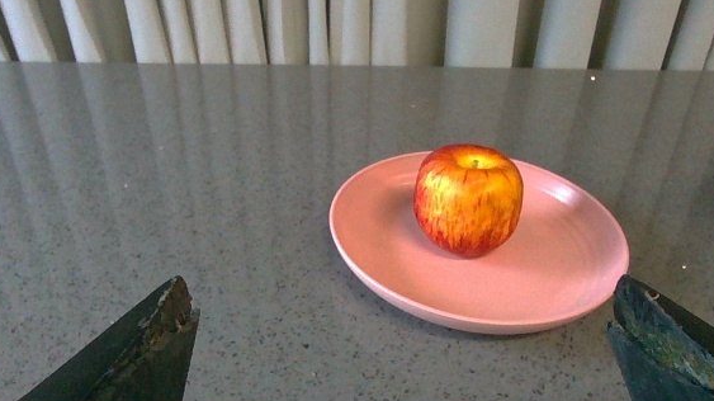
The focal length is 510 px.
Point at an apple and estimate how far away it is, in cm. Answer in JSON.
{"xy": [467, 202], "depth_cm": 30.9}
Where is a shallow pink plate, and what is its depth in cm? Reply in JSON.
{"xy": [559, 265], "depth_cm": 33.2}
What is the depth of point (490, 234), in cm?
31.7
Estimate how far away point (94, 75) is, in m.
0.673
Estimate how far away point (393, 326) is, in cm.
29.1
